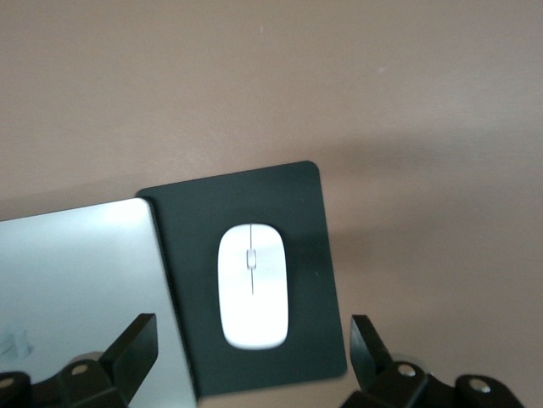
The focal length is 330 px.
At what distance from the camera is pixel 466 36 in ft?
0.88

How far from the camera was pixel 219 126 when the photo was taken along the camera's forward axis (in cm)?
27.8

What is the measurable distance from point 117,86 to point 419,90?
0.830ft

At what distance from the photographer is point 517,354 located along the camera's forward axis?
0.31m

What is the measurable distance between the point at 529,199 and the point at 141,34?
1.181 ft

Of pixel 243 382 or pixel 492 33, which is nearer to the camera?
pixel 492 33

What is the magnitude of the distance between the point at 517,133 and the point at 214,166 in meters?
0.26

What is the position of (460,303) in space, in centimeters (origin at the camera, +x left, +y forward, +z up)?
(-17.1, 30.0, -8.8)

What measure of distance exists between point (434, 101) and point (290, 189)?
142mm

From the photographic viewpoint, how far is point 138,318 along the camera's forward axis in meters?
0.14

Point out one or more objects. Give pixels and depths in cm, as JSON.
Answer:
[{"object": "mouse", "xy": [252, 286], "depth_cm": 27.9}, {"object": "mat", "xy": [314, 255], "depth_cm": 29.3}]

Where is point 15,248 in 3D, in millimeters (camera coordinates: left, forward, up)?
(222, 280, -35)

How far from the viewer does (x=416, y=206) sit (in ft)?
0.94

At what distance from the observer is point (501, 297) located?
30.0 centimetres

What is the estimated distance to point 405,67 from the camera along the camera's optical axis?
0.890 feet

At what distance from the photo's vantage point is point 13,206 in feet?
0.94

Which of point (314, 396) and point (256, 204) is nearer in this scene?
point (256, 204)
